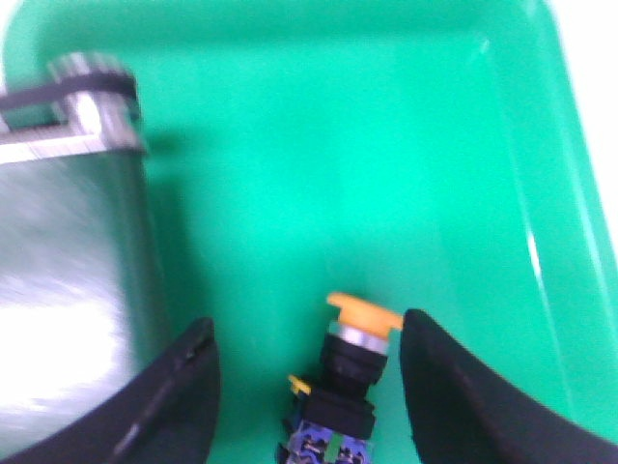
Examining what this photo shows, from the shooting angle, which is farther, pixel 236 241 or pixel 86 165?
pixel 236 241

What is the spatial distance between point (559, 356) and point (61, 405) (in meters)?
0.229

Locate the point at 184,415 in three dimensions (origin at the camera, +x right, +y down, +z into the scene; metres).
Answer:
(-0.022, 0.035, 0.087)

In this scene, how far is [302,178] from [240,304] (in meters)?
0.068

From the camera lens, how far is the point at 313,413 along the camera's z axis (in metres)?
0.181

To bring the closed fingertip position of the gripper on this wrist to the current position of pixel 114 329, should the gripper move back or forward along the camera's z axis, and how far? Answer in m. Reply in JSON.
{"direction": "forward", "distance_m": 0.028}

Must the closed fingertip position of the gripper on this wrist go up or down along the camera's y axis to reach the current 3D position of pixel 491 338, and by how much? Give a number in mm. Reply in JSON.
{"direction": "down", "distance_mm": 28}

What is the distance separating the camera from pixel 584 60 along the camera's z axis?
26.7 cm

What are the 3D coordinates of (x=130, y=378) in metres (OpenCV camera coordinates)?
(-0.053, 0.047, 0.144)

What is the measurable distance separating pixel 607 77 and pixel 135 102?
0.253 m

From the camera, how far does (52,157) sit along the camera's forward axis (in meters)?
0.145

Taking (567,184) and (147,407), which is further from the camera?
(567,184)

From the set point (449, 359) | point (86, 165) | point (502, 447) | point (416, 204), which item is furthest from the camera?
point (416, 204)

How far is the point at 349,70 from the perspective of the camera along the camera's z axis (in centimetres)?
24.9

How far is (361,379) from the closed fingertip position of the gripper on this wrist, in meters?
0.082

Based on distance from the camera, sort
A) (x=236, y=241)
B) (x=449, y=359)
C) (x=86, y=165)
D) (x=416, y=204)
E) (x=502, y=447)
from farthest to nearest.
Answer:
(x=416, y=204)
(x=236, y=241)
(x=86, y=165)
(x=449, y=359)
(x=502, y=447)

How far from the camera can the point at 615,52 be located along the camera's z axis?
27.1 centimetres

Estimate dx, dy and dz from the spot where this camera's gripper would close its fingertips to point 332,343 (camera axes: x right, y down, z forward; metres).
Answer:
(0.008, 0.018, 0.079)

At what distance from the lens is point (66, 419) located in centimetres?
13.8

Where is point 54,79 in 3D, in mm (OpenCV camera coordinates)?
(-79, -44, 150)

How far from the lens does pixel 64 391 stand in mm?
139

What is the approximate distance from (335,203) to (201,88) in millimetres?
85

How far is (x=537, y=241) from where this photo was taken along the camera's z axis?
25.3 centimetres

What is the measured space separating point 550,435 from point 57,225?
0.137 m

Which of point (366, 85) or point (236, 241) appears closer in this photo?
point (236, 241)

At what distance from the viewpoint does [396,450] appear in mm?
220
